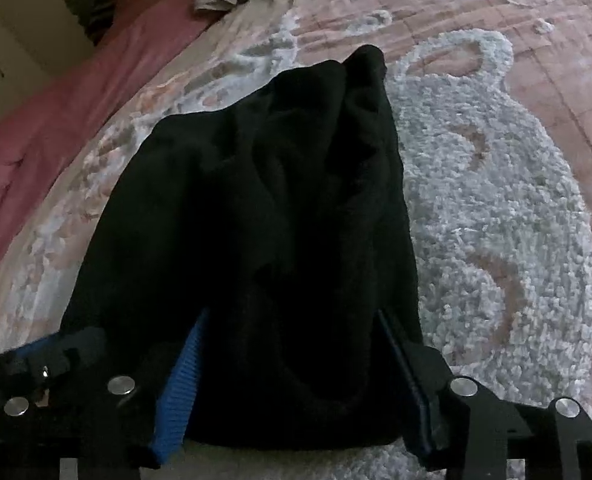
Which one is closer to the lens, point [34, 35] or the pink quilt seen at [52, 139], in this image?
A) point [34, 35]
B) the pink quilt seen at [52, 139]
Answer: B
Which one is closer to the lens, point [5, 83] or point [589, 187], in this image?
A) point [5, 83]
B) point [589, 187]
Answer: B
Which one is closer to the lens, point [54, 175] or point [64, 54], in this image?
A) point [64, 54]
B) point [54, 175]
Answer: B
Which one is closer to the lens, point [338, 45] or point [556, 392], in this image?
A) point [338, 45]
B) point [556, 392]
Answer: B
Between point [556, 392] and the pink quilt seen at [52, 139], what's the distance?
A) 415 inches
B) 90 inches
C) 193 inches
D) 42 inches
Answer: D
